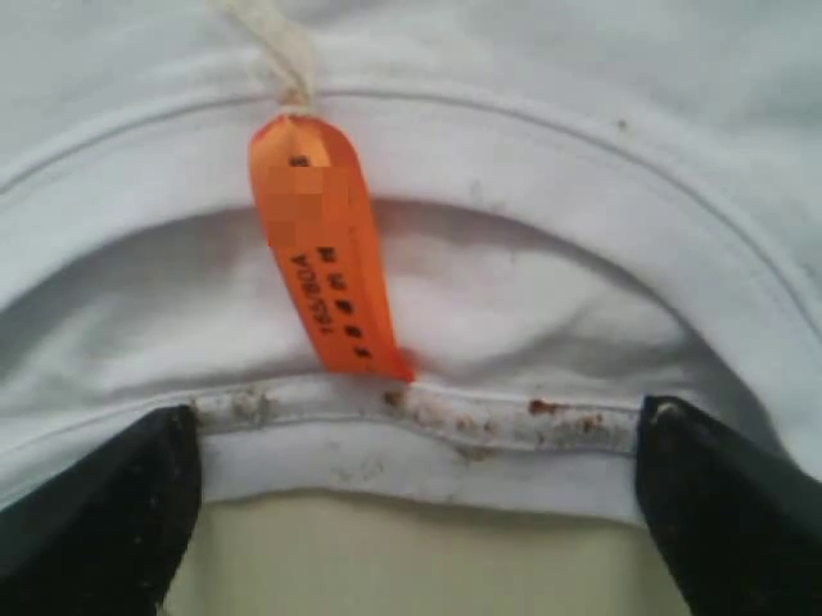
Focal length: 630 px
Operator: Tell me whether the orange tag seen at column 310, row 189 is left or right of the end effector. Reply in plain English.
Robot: To line up with the orange tag seen at column 310, row 189, the gripper must shift left.
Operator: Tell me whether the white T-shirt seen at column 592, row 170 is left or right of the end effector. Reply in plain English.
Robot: To line up with the white T-shirt seen at column 592, row 170, the gripper must shift right.
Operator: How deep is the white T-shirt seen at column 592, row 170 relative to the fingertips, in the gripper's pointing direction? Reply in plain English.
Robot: Along where the gripper points, the separation between its tips and the white T-shirt seen at column 592, row 170 is 0.8 cm.
